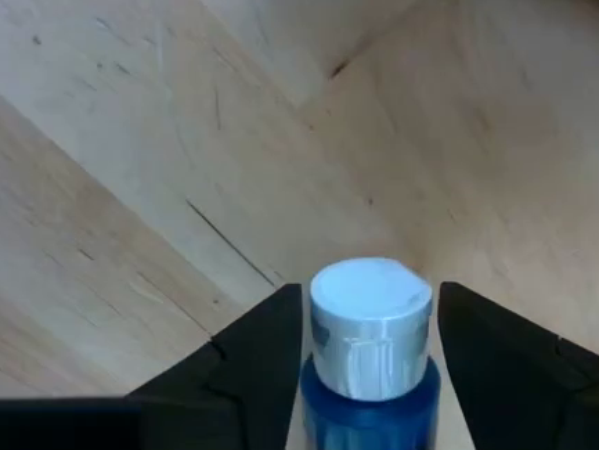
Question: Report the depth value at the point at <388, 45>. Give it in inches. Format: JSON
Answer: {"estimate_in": 3.7}

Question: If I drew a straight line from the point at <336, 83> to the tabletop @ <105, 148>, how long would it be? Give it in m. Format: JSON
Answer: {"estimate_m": 0.054}

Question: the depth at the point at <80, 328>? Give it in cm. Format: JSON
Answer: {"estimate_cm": 12.5}

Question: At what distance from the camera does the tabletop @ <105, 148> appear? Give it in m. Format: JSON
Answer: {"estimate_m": 0.106}

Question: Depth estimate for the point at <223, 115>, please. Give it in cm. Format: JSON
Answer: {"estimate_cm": 10.1}

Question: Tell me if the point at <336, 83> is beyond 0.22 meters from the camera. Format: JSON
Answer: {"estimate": false}

